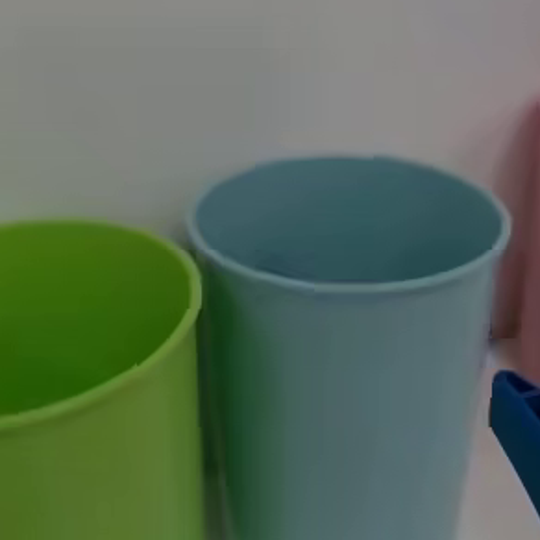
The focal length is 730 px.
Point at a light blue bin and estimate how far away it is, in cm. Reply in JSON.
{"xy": [344, 341], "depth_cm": 32.3}
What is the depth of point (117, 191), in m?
0.424
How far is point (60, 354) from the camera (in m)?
0.408
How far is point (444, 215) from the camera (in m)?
0.420
